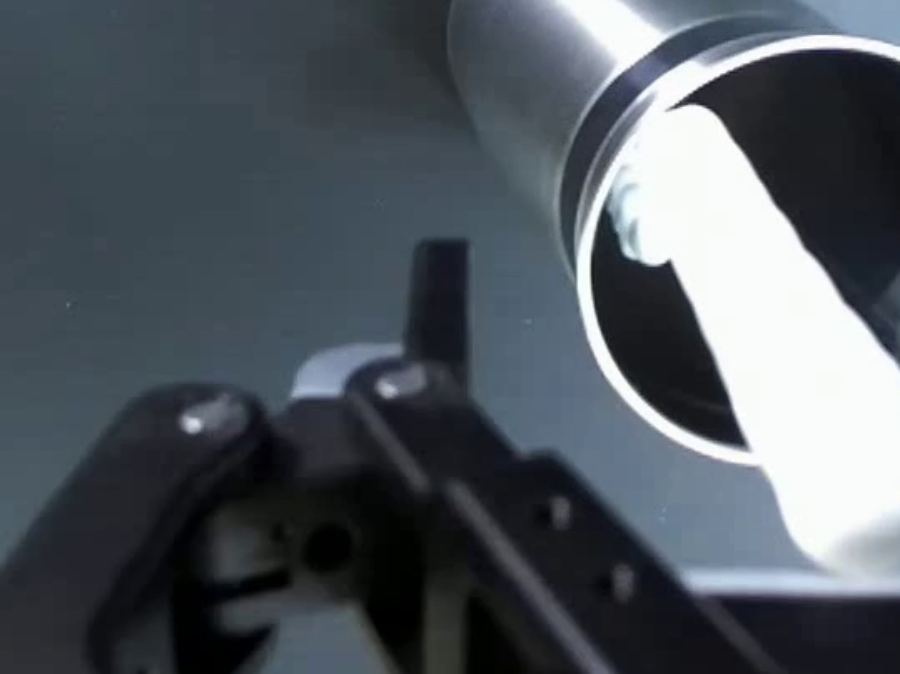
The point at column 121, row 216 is 0.0 centimetres above the table.
